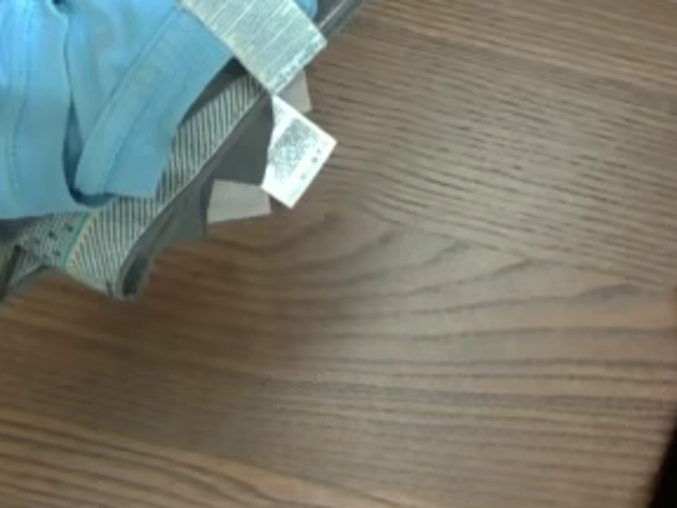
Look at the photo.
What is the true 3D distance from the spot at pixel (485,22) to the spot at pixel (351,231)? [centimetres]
About 11.5 centimetres.

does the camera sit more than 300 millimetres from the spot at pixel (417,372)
Yes.

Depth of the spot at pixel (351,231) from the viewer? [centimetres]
About 35.2 centimetres.

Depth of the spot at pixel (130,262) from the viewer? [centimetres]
About 26.6 centimetres.

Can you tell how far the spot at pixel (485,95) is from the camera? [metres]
About 0.351 metres.

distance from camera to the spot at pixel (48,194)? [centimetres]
About 23.6 centimetres.

